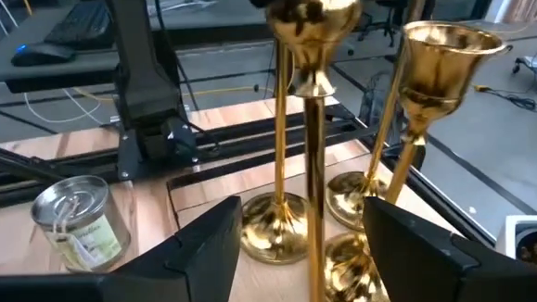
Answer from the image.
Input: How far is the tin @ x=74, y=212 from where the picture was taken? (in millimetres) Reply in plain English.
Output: Relative to the camera, the tin @ x=74, y=212 sits at a depth of 313 millimetres.
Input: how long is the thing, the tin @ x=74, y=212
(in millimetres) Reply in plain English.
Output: End to end, the tin @ x=74, y=212 spans about 114 millimetres.
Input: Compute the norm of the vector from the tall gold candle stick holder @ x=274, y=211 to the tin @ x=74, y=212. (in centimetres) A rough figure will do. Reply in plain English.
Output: The actual distance between the tall gold candle stick holder @ x=274, y=211 and the tin @ x=74, y=212 is close to 23 centimetres.
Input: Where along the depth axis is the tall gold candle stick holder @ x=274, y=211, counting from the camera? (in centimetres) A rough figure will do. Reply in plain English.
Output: In camera coordinates, the tall gold candle stick holder @ x=274, y=211 has a depth of 22 centimetres.
